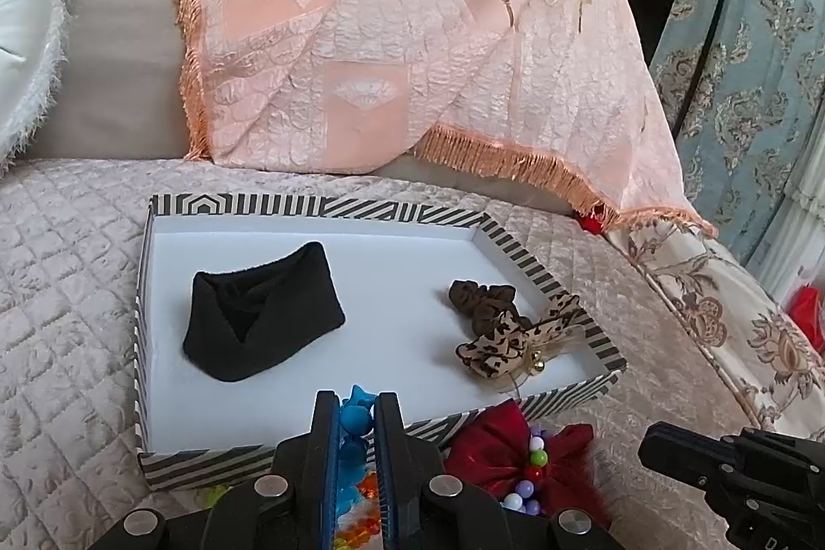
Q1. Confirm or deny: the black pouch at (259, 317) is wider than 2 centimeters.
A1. yes

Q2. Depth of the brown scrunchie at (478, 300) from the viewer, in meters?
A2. 0.315 meters

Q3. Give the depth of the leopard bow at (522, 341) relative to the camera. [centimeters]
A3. 28.6 centimeters

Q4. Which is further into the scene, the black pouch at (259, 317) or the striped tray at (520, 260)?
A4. the striped tray

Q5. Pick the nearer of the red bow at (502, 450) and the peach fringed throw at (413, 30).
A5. the red bow

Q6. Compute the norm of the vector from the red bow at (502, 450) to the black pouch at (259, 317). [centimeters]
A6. 14.2 centimeters

